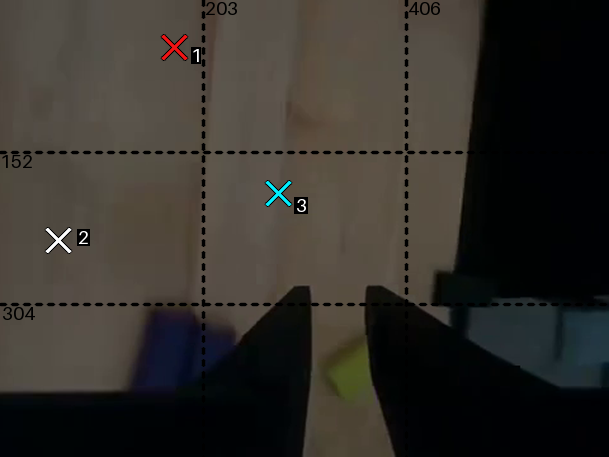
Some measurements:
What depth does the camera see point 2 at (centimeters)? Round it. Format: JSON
{"value_cm": 20}
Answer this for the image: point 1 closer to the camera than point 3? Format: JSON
{"value": true}
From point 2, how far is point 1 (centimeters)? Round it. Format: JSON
{"value_cm": 12}
